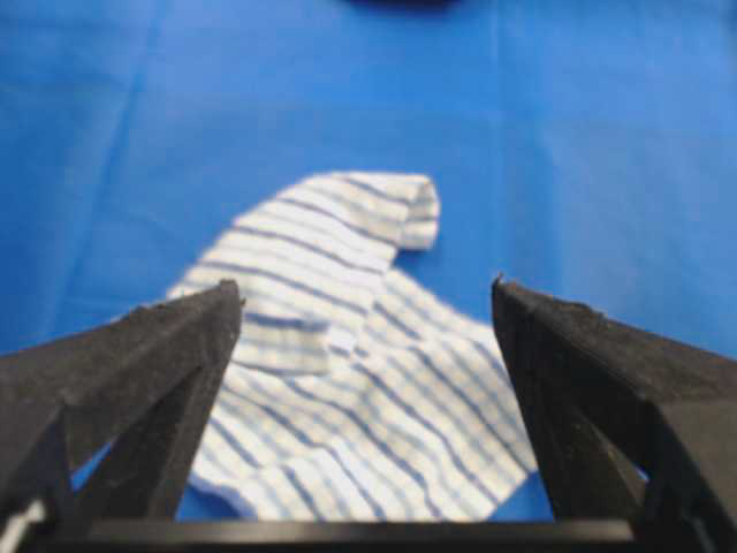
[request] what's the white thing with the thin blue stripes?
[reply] a crumpled striped cloth
[request] How far off is the point at (615, 379) from the towel at (346, 369), in centimeters? Return JSON.
[reply] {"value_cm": 31.0}
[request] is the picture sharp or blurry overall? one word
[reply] blurry
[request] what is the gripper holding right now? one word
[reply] nothing
